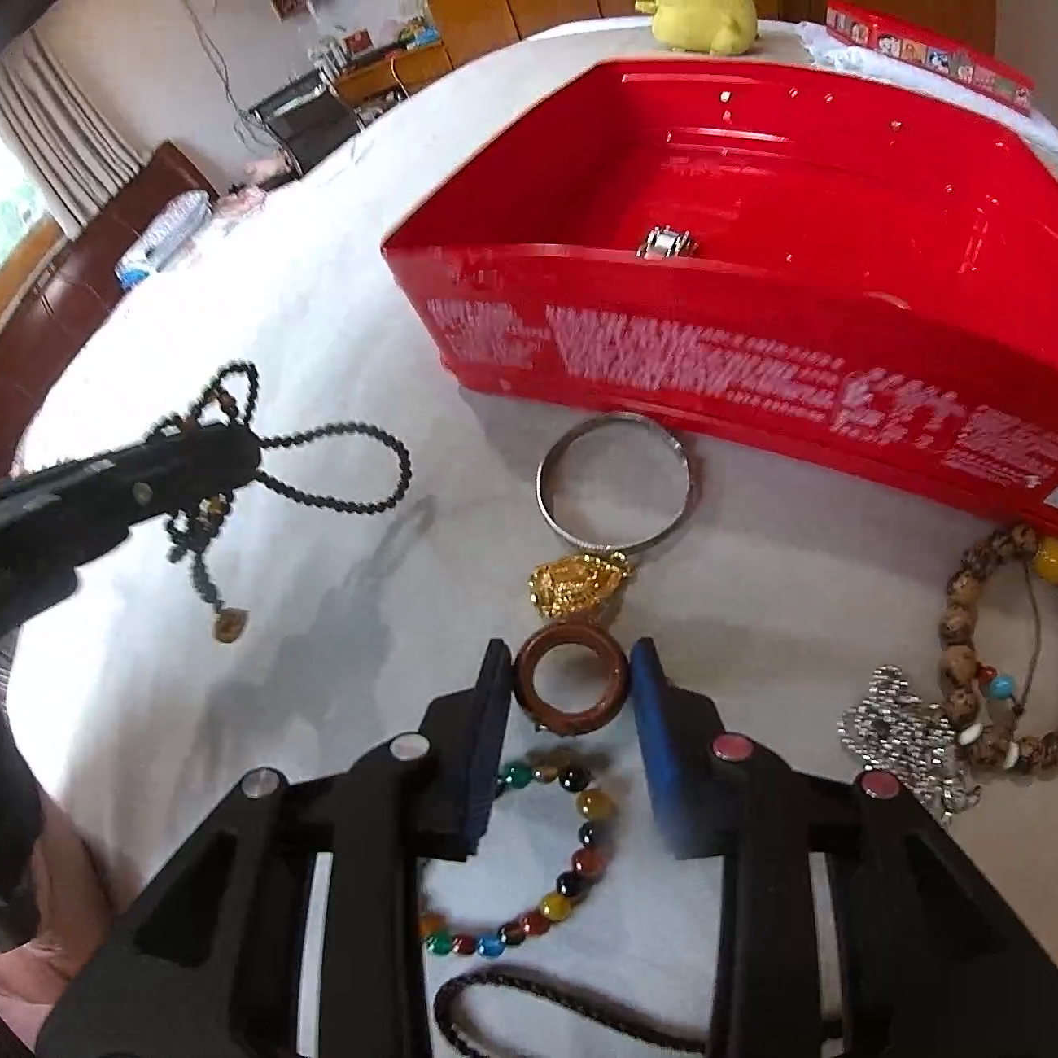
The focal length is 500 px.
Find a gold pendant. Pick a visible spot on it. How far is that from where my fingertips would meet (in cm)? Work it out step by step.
Where the fingertips would meet: at (576, 670), depth: about 12.9 cm
Gold pendant: at (571, 585), depth: about 13.7 cm
Forward = object depth - fingertip depth = 13.7 - 12.9 = 0.8 cm
Right of the fingertips: about -0.1 cm
Down from the fingertips: about -2.2 cm
Straight-line distance = sqrt(forward^2 + right^2 + down^2) = sqrt(0.8^2 + (-0.1)^2 + (-2.2)^2) = 2.3 cm
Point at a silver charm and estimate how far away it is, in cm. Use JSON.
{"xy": [893, 729], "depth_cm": 10.3}
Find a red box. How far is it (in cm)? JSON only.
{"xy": [897, 321], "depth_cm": 8.3}
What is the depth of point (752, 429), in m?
0.138
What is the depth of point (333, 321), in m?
0.230
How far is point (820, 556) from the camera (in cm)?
13.0
